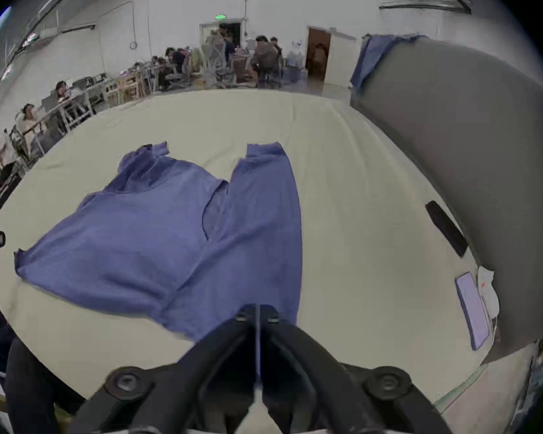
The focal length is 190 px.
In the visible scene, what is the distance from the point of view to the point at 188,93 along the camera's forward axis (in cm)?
96.5

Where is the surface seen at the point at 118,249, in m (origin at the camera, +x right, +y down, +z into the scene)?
(-0.241, 0.049, 0.226)

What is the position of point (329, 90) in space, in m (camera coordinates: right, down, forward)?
(1.757, -3.709, 4.507)

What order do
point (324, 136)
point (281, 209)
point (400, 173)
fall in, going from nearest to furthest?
point (281, 209) → point (400, 173) → point (324, 136)

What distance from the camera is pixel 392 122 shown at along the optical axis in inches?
25.09

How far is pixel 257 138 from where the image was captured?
0.504 meters

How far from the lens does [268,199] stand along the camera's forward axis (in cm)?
32.2

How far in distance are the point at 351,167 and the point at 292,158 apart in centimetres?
15.6

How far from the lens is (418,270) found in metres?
0.256

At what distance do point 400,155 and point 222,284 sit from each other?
0.719 m

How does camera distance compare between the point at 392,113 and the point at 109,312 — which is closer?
the point at 109,312

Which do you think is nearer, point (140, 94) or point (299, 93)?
point (299, 93)

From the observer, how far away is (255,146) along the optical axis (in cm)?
44.5

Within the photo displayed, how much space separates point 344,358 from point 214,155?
47.1cm

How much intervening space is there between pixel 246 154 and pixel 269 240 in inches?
9.86

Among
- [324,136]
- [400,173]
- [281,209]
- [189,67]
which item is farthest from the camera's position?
[189,67]

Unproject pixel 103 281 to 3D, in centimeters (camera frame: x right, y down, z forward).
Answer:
(-25.0, 9.5, 19.0)

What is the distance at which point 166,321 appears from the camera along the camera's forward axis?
180 millimetres

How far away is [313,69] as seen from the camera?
518.3 cm

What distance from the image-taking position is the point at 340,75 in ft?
16.845

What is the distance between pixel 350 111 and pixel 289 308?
40.75 inches

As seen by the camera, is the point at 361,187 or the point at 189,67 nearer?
the point at 361,187

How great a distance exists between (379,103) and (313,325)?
3.178 ft
